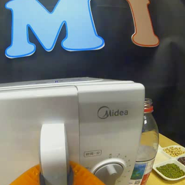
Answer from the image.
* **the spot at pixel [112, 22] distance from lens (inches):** 20.1
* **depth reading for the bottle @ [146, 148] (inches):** 8.2
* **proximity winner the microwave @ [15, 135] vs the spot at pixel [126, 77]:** microwave @ [15, 135]
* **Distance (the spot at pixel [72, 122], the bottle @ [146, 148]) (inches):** 5.4
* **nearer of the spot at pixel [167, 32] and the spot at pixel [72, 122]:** spot at pixel [72, 122]
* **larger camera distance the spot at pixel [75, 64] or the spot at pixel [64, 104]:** spot at pixel [75, 64]
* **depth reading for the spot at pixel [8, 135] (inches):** 5.2
